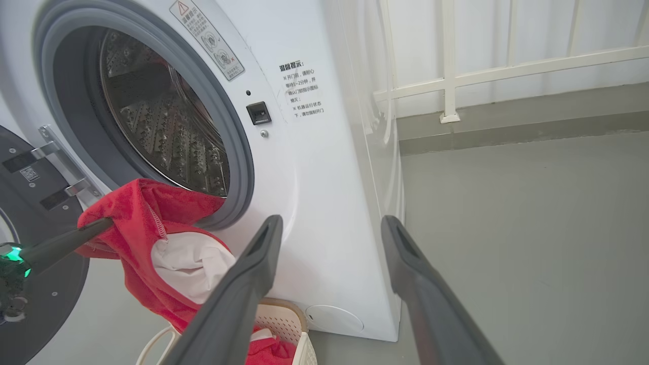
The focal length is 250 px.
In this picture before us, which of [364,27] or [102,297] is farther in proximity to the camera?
[102,297]

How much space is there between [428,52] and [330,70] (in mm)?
786

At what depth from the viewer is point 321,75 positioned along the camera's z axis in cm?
19.4

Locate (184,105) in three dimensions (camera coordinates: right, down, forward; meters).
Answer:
(-0.349, -0.193, 0.615)

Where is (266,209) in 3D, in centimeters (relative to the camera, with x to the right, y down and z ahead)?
(-7.5, 3.5, 32.5)

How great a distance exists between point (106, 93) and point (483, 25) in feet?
3.21

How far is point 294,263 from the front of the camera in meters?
0.35

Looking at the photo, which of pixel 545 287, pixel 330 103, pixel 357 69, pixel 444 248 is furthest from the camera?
pixel 444 248

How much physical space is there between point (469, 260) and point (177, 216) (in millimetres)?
550

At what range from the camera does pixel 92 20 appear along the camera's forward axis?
235mm

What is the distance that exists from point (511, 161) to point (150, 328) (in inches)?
43.27

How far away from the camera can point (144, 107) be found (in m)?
0.53

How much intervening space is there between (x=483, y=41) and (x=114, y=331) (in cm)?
136.3

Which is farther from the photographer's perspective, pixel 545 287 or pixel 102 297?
pixel 102 297

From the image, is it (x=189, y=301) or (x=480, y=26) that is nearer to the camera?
(x=189, y=301)

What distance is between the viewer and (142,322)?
2.071 ft

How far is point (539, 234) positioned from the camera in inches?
20.20

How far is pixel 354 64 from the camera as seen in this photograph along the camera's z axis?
0.23 meters

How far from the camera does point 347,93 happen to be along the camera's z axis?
211mm

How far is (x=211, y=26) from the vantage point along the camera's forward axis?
0.21 metres

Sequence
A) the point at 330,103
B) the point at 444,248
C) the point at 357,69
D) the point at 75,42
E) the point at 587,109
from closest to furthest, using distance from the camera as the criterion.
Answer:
the point at 330,103 < the point at 357,69 < the point at 75,42 < the point at 444,248 < the point at 587,109

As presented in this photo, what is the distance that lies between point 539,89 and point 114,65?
4.032 feet

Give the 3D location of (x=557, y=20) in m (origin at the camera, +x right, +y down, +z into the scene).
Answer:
(0.694, -0.480, 0.684)
